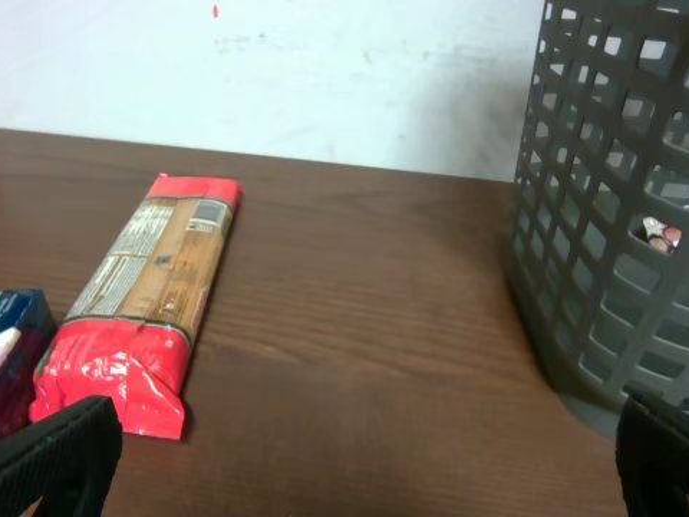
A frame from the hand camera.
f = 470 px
the surface at [497, 78] → the surface at [111, 444] length (inches): 21.6
nearer to lens (the surface at [547, 194] / the surface at [111, 444]): surface at [111, 444]
the surface at [661, 295] distance from lens (inches): 8.4
the surface at [582, 432] camera distance (inches): 3.2
deeper of the surface at [541, 470] and the surface at [497, 78]: surface at [497, 78]
camera-to-surface at [396, 208] distance (inches): 20.3
